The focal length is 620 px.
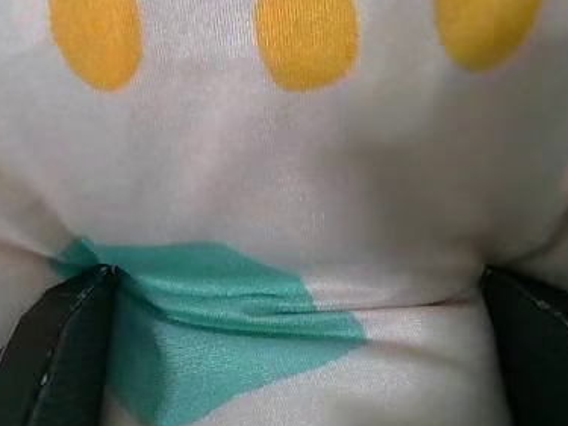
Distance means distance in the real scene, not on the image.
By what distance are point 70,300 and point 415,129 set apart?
53 millimetres

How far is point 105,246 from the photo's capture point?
0.093 meters

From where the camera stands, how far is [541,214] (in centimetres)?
9.0

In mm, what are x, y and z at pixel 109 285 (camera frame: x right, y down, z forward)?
(-28, 12, 98)

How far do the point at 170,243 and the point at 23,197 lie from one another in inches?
0.87

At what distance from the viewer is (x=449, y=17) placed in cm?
6.7

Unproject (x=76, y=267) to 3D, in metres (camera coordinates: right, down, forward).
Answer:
(-0.033, 0.009, 0.096)

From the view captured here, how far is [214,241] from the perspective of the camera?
0.087 metres

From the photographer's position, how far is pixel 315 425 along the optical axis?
0.306 ft

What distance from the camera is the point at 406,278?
0.315 feet

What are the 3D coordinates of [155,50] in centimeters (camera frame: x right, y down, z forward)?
(-1.5, -1.8, 6.8)

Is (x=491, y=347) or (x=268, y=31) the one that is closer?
(x=268, y=31)

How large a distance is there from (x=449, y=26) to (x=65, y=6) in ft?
0.139

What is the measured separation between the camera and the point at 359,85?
0.231 feet

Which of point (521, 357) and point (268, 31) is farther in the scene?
point (521, 357)

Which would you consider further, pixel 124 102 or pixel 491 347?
pixel 491 347

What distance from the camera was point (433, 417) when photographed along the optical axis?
0.311ft

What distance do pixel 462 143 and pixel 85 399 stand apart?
0.062 metres

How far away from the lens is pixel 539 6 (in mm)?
67

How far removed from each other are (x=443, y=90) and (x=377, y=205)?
1.8 cm
